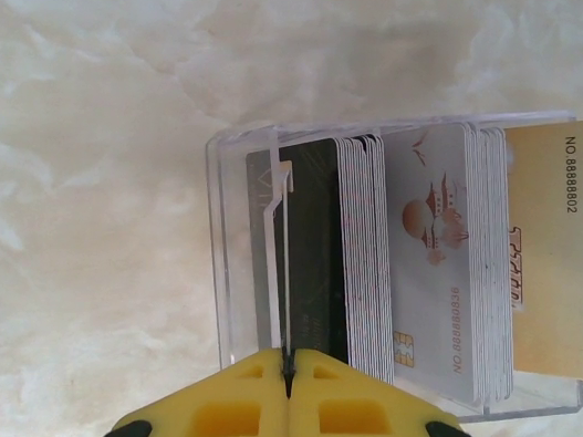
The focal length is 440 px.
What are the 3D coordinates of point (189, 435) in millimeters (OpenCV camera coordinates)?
(-15, 32, 64)

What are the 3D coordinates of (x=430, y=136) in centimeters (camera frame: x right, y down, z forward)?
(4.2, -2.5, 13.1)

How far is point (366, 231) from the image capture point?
0.122 m

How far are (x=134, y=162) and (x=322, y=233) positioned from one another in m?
0.089

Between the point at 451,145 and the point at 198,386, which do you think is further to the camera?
the point at 451,145

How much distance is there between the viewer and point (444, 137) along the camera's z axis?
128 millimetres

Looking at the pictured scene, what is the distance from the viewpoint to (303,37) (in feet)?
0.603

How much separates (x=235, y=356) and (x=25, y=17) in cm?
15.4

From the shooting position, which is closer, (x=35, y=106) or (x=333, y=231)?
(x=333, y=231)

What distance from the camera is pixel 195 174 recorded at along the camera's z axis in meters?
0.176

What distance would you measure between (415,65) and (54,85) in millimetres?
152

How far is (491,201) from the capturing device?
12.7 centimetres

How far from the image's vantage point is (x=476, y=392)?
0.127 m

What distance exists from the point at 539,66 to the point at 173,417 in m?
0.231

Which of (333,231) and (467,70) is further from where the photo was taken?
(467,70)

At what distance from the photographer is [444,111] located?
0.663ft

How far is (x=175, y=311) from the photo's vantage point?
177mm

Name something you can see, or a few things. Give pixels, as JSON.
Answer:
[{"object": "clear box", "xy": [224, 272]}]
